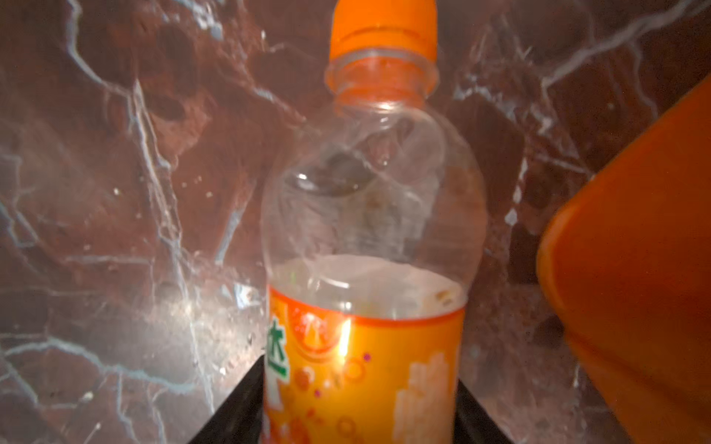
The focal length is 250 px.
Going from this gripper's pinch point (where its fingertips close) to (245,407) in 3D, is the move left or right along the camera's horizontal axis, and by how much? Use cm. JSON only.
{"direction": "left", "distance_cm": 2.4}

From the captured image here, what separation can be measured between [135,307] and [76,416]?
0.053 m

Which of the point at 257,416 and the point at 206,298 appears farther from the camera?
the point at 206,298

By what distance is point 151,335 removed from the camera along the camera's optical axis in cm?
10.7

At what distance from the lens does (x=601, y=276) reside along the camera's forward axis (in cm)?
8.4

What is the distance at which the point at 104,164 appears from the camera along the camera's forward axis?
0.101 m

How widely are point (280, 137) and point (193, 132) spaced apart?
3.5 centimetres

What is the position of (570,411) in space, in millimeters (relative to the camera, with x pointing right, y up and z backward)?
(104, -82, -116)

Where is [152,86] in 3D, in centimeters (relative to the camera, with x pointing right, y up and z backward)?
(-7.7, 5.2, -10.0)

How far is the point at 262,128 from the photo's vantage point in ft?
0.337

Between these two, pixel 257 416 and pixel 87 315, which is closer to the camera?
pixel 257 416

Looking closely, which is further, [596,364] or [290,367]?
[596,364]

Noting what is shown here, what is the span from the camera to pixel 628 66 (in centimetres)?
10.7

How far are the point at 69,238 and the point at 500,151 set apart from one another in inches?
7.22

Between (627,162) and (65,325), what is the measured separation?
0.242 metres

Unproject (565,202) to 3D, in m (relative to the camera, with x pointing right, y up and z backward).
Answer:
(0.096, 0.009, -0.109)

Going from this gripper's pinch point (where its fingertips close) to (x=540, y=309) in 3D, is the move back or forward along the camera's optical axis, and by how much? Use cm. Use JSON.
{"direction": "forward", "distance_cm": 1.8}

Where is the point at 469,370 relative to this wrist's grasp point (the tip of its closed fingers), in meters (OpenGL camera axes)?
(0.057, -0.012, -0.018)

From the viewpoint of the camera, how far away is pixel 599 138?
0.355 ft

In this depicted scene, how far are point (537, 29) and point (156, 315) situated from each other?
0.196 m

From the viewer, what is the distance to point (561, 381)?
0.376 feet

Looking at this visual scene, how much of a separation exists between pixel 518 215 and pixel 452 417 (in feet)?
0.275

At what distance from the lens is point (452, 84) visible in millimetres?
104

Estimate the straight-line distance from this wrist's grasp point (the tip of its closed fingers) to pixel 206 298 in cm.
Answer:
6.3

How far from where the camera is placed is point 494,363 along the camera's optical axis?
4.45 inches
